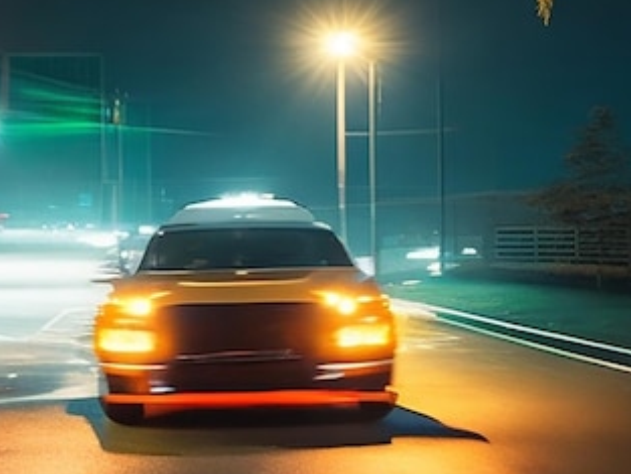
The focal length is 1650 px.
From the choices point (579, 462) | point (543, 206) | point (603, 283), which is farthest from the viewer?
point (543, 206)

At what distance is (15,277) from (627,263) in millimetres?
16683

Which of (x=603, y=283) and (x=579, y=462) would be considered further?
(x=603, y=283)

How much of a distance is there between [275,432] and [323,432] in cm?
37

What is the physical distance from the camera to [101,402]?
13.5m

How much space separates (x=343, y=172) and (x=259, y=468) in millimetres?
30946

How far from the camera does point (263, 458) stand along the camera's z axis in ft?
37.3

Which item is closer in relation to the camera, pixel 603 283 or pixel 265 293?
pixel 265 293

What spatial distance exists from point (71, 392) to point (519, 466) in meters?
5.99

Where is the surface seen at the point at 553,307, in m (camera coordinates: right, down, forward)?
(4.27, 1.27, 29.92)

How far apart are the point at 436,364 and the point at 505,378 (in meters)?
1.71

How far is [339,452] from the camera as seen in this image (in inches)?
458

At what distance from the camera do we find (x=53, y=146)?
63.2 metres

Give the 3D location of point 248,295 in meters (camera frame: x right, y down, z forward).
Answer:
(-0.48, 0.42, 11.98)

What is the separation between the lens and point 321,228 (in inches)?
560

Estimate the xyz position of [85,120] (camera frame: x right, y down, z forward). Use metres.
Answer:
(-7.03, -3.58, 50.17)

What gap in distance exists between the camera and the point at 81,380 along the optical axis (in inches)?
671

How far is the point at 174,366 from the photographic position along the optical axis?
11.9 metres

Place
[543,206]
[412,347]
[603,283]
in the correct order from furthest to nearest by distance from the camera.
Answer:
[543,206]
[603,283]
[412,347]

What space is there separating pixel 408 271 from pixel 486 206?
85.3ft

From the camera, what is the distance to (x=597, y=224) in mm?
44047

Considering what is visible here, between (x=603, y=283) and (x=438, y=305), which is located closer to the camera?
(x=438, y=305)

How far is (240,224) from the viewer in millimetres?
14290
